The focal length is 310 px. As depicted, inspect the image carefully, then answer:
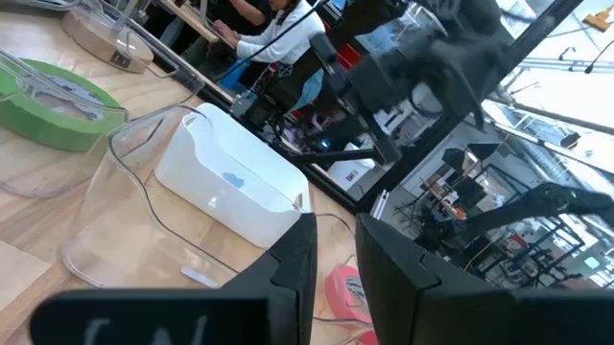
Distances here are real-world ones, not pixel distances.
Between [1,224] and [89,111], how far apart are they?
0.576 feet

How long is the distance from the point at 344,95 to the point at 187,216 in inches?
9.33

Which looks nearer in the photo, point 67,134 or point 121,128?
point 121,128

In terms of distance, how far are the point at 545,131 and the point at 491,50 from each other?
4.822m

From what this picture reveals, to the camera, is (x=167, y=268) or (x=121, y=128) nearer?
(x=121, y=128)

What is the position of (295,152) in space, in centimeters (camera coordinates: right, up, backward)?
(-3.7, 6.3, -84.9)

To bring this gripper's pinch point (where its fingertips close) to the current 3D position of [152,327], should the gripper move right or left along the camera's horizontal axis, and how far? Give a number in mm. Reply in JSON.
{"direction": "left", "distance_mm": 29}

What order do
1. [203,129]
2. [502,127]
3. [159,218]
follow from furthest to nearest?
1. [502,127]
2. [203,129]
3. [159,218]

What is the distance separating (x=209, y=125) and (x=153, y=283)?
0.690 feet

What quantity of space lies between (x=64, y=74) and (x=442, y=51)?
44.1 centimetres

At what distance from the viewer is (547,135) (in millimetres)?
4073

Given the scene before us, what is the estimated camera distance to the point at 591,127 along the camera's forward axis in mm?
3645

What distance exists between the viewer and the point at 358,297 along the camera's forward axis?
46.7 centimetres

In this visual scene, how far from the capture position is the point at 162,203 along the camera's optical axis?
0.355 metres

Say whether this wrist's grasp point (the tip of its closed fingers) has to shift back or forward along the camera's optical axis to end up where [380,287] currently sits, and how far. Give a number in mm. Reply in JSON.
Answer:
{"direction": "back", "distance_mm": 29}

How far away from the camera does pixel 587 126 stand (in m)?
3.669

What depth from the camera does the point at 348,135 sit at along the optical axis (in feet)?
1.270

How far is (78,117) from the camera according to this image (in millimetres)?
336

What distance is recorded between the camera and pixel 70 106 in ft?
1.109

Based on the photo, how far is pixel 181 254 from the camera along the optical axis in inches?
12.36

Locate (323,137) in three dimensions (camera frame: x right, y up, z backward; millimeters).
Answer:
(18, 49, -396)

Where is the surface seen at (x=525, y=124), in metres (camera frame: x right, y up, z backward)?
(2.941, 0.706, -4.191)

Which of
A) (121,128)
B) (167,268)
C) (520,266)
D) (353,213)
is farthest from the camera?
(520,266)

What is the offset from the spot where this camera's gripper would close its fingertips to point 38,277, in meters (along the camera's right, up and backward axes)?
(-0.193, -0.050, -0.098)

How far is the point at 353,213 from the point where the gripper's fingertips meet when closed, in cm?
77.0

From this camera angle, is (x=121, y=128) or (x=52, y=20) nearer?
(x=121, y=128)

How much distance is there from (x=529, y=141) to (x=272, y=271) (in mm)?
5111
